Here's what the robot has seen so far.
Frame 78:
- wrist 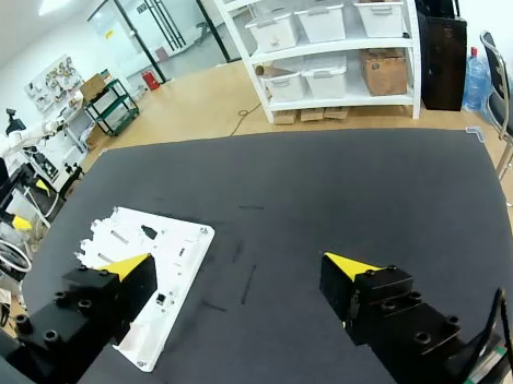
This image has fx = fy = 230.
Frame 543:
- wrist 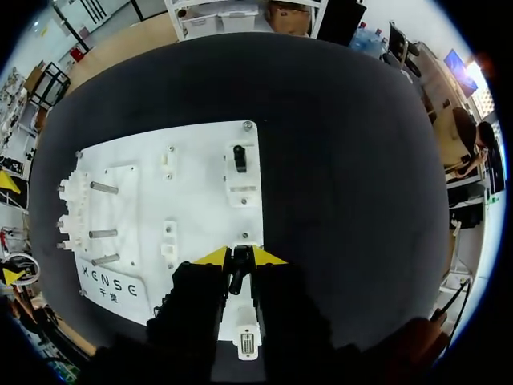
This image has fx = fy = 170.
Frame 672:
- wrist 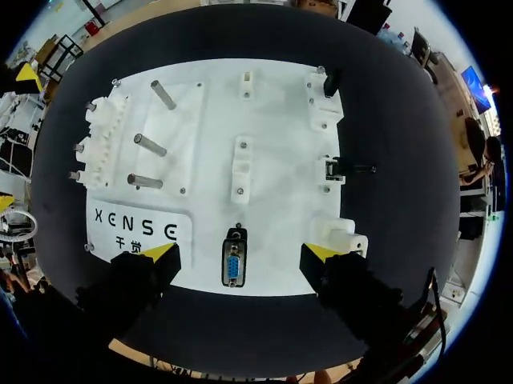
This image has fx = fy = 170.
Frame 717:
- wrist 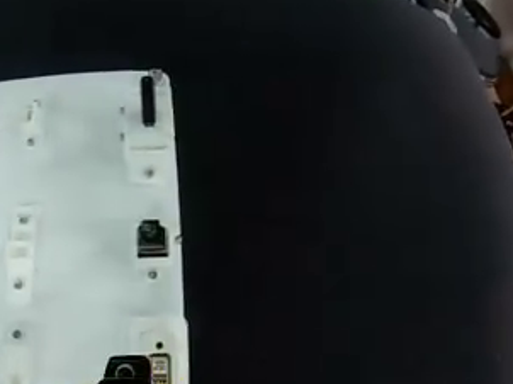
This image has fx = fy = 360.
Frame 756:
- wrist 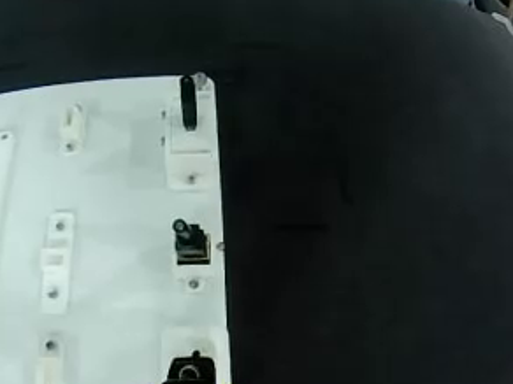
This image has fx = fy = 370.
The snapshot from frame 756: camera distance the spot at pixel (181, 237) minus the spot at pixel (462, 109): -0.126 metres.
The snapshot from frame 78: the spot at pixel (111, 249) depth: 0.404 metres.
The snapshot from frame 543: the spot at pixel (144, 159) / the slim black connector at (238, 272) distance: 0.165 metres.
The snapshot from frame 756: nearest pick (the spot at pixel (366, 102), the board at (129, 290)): The board at (129, 290).
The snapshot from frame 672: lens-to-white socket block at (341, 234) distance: 0.103 metres.
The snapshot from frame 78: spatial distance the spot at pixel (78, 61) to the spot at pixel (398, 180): 4.700 metres.
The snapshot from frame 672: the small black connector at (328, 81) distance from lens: 0.116 metres.
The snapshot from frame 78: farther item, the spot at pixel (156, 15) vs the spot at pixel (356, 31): The spot at pixel (156, 15).
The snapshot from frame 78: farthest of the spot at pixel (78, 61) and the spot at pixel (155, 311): The spot at pixel (78, 61).
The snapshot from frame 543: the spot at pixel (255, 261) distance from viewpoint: 0.086 metres.
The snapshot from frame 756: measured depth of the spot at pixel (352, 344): 0.195 metres.
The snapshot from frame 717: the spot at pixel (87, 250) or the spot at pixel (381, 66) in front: The spot at pixel (87, 250).
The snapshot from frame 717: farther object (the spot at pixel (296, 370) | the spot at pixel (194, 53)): The spot at pixel (194, 53).
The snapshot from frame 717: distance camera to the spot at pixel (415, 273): 0.258 metres.
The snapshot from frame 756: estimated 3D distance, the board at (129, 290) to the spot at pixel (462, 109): 0.317 metres.
